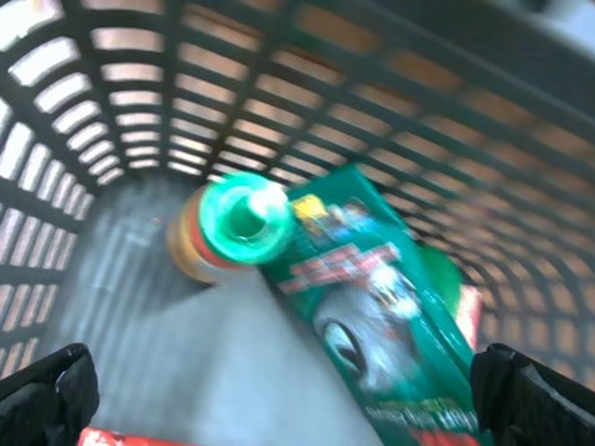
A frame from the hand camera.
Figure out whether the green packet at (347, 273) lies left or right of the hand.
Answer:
Right
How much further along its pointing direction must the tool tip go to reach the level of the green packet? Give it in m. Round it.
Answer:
0.16 metres
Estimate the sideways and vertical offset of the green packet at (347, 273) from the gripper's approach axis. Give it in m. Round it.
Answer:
0.04 metres to the right, 0.08 metres down
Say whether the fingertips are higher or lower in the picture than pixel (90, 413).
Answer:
Higher
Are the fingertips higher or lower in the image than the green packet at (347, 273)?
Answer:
Lower
